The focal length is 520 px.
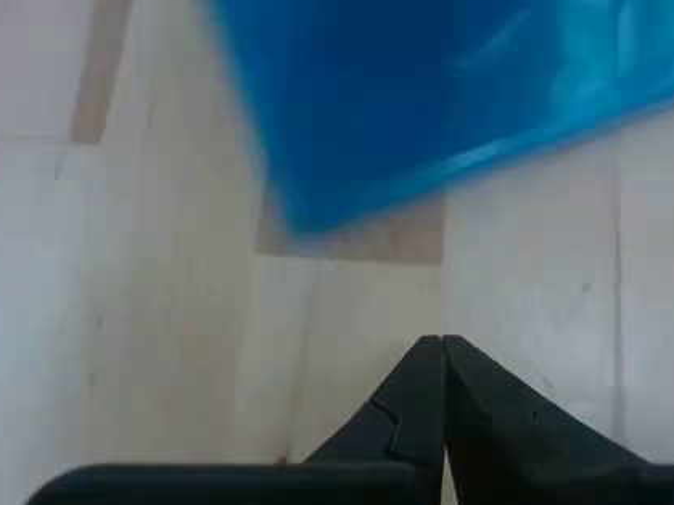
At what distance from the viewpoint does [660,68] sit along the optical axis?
128 mm

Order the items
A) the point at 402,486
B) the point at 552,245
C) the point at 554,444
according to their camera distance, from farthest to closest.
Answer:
the point at 552,245
the point at 554,444
the point at 402,486

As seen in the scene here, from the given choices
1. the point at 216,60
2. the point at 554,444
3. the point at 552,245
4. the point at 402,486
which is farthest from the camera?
the point at 216,60

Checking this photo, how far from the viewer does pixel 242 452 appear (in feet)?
0.388

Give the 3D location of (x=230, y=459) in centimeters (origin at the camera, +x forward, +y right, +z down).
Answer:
(11.8, -2.3, 4.6)

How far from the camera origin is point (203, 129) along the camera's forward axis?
140 millimetres

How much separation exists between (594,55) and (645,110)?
2.0 cm

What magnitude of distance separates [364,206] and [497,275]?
3.7cm

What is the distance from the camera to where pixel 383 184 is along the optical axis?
0.129 meters

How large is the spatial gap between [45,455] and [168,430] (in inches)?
1.08

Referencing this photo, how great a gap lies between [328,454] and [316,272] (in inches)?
2.75

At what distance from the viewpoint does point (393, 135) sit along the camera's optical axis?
131mm

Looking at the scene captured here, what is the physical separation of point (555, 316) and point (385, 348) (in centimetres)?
4.1

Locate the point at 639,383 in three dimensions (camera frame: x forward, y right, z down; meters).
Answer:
(0.113, 0.070, 0.030)

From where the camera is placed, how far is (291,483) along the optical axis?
0.112ft

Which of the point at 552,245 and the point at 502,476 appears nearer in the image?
the point at 502,476

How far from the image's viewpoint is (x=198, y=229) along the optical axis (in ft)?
0.435

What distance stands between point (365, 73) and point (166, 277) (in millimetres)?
72

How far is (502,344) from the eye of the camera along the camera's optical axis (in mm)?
119

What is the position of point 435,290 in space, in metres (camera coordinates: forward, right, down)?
(0.123, 0.024, 0.009)

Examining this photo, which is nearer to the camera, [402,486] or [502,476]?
[402,486]

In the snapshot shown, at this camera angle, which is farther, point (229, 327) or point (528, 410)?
point (229, 327)

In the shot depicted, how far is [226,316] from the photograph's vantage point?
12.6 centimetres
